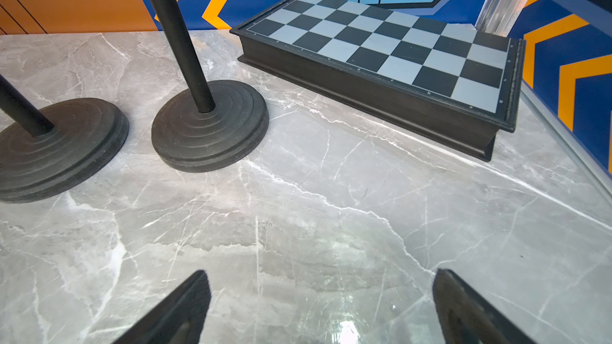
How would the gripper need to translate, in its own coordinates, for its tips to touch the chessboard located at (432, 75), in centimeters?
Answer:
Right: 10.6 cm; up: 4.8 cm; forward: 17.3 cm.
